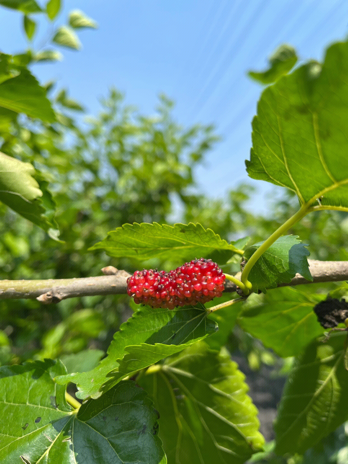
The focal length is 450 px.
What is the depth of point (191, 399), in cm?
15.5
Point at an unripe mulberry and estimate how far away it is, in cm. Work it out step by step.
Location: (178, 285)
Opposite edges: (127, 291), (224, 279)
Span in pixels = sqrt((224 - 127)^2 + (291 - 279)^2) = 98 px
Real span ≈ 2.6 cm
Distance from the camera = focal length * real span / span in pixels = 450 * 2.6 / 98 = 11.9 cm
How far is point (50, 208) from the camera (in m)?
0.155
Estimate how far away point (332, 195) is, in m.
0.108
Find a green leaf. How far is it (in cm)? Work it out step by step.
Location: (140, 334)
Opposite edges: (59, 382), (205, 309)
Span in pixels = sqrt((205 - 59)^2 + (382 - 309)^2) = 163 px
Real span ≈ 4.4 cm
Distance from the camera = focal length * real span / span in pixels = 450 * 4.4 / 163 = 12.1 cm
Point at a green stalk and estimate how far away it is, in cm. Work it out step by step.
Location: (269, 242)
Opposite edges: (239, 285), (308, 202)
Span in pixels = sqrt((308 - 239)^2 + (285 - 202)^2) = 108 px
Real span ≈ 2.8 cm
Distance from the camera = focal length * real span / span in pixels = 450 * 2.8 / 108 = 11.7 cm
